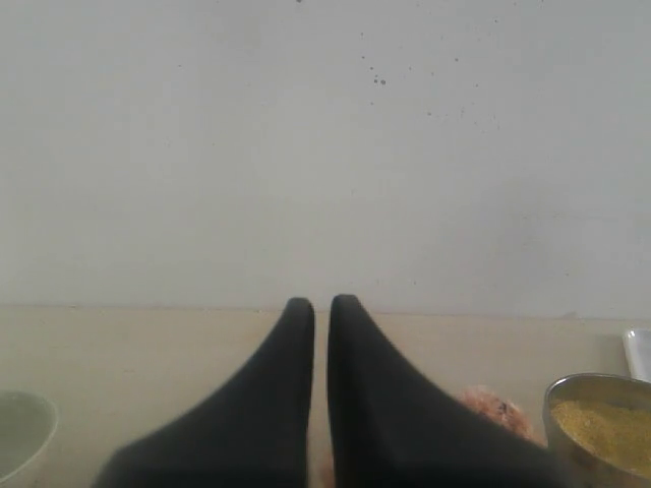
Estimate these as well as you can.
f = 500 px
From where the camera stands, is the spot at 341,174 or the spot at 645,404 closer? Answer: the spot at 645,404
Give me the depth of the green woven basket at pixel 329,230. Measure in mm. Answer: I don't see a green woven basket.
